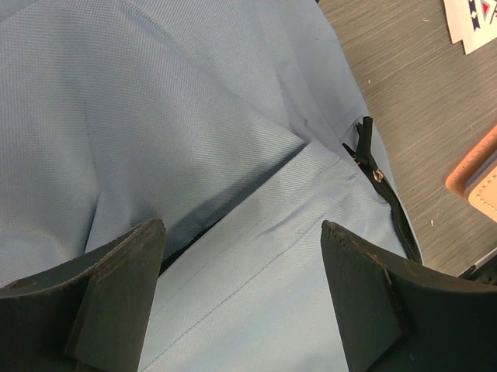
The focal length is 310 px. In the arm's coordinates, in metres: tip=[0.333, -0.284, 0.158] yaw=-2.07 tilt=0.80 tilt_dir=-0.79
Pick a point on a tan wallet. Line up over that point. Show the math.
Tan wallet: at (474, 178)
Where the gripper would land: (230, 214)
Offset right in the picture ~ 0.097 m
Offset up in the picture ~ 0.024 m
Picture right, in the arm's axes = (cos(yaw), sin(yaw)) = (cos(-2.07), sin(-2.07)) = (-0.479, -0.878)
Picture up, in the arm's axes = (-sin(yaw), cos(yaw)) = (0.878, -0.479)
Move = offset right * picture right + offset up * picture up = 0.097 * (-0.479, -0.878) + 0.024 * (0.878, -0.479) = (-0.025, -0.097) m
New position = tip + move = (0.333, -0.284) + (-0.025, -0.097) = (0.308, -0.381) m
Distance to move = sqrt((-0.025)**2 + (-0.097)**2) = 0.100 m
Lined up before moving (within 0.02 m)? 0.100 >= 0.02, so no
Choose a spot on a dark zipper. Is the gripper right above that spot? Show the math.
Dark zipper: at (363, 156)
Where the gripper would land: (230, 214)
Offset right in the picture ~ 0.125 m
Offset up in the picture ~ 0.032 m
Picture right, in the arm's axes = (cos(yaw), sin(yaw)) = (cos(-2.07), sin(-2.07)) = (-0.479, -0.878)
Picture up, in the arm's axes = (-sin(yaw), cos(yaw)) = (0.878, -0.479)
Move = offset right * picture right + offset up * picture up = 0.125 * (-0.479, -0.878) + 0.032 * (0.878, -0.479) = (-0.032, -0.125) m
New position = tip + move = (0.333, -0.284) + (-0.032, -0.125) = (0.301, -0.409) m
Distance to move = sqrt((-0.032)**2 + (-0.125)**2) = 0.129 m
Lined up (within 0.02 m)? 0.129 >= 0.02, so no
